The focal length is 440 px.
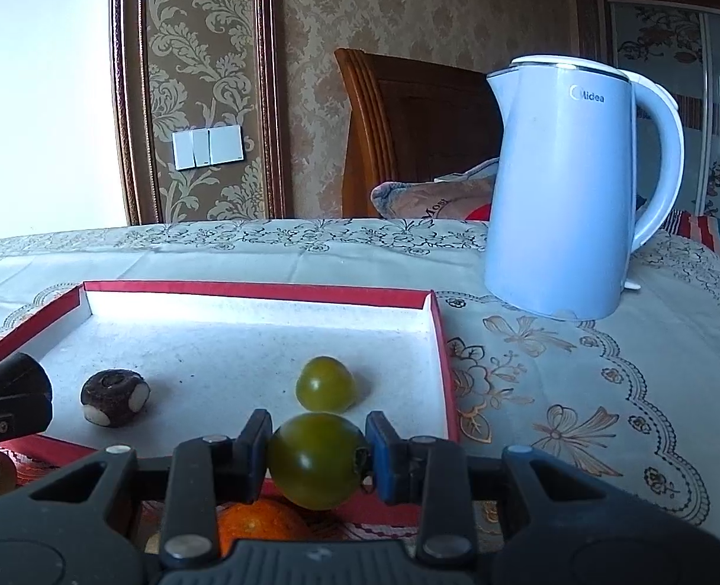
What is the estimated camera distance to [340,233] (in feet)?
1.935

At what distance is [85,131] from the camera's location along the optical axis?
78.5cm

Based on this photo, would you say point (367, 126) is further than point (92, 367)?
Yes

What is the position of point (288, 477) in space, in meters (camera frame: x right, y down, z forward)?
(-0.020, 0.053, 0.118)

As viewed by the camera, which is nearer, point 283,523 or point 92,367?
point 283,523

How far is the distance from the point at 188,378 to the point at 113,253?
0.338m

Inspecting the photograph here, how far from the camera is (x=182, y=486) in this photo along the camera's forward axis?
7.0 centimetres

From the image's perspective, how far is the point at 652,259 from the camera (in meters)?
0.533

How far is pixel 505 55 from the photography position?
173.1 centimetres

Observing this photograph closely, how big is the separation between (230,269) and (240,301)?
13.2 cm

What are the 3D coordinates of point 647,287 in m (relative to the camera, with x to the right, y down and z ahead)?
(0.341, -0.010, 0.442)

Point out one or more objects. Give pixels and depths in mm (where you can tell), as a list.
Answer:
- light blue kettle (565, 186): 347 mm
- green tomato (317, 462): 117 mm
- shallow red-rimmed tray (436, 347)
- orange fruit (263, 521): 151 mm
- dark brown water chestnut (115, 398)

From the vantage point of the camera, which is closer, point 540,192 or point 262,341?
point 262,341

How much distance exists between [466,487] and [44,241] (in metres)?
0.793

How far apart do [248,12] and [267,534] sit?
3.693 ft

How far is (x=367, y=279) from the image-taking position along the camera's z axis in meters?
0.447

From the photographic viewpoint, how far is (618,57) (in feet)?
9.014

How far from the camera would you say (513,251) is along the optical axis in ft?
1.288
